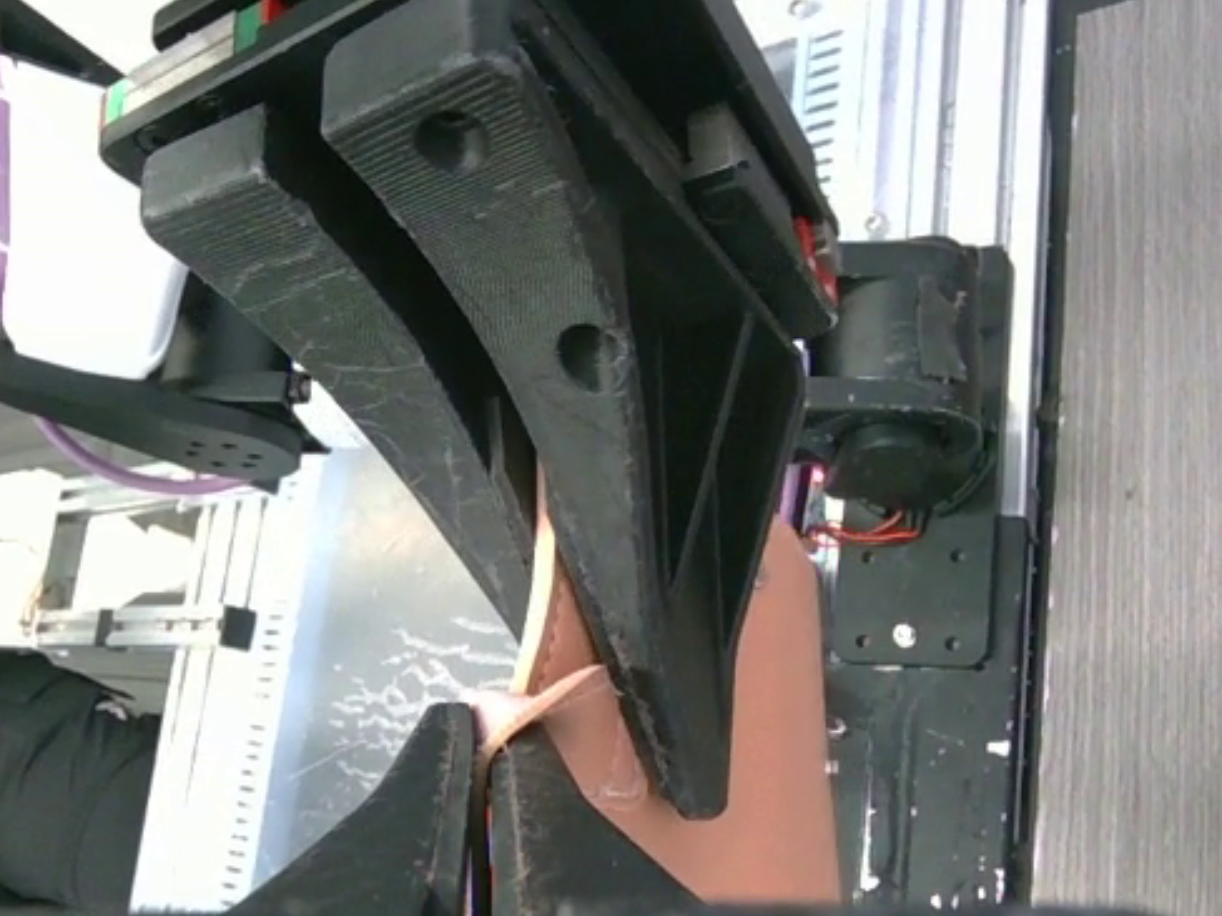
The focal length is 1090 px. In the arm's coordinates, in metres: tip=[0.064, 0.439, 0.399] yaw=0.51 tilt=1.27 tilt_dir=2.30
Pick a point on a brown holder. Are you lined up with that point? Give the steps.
Brown holder: at (769, 729)
Spot straight below the gripper: (1018, 873)
Error right in the picture ≈ 0.020 m, ignoring height (the point only appears left of the landing spot because of the viewpoint)
Error up in the picture ≈ 0.006 m
Picture right, in the arm's axes = (cos(yaw), sin(yaw)) = (cos(0.51), sin(0.51)) = (0.873, 0.488)
Picture up, in the arm's axes = (-sin(yaw), cos(yaw)) = (-0.488, 0.873)
Move = error right * picture right + error up * picture up = 0.020 * (0.873, 0.488) + 0.006 * (-0.488, 0.873) = (0.015, 0.015) m
Target = tip + move = (0.064, 0.439) + (0.015, 0.015) = (0.079, 0.454) m
Distance to move = sqrt(0.015^2 + 0.015^2) = 0.021 m
Lined up (within 0.02 m)? 0.021 >= 0.02, so no
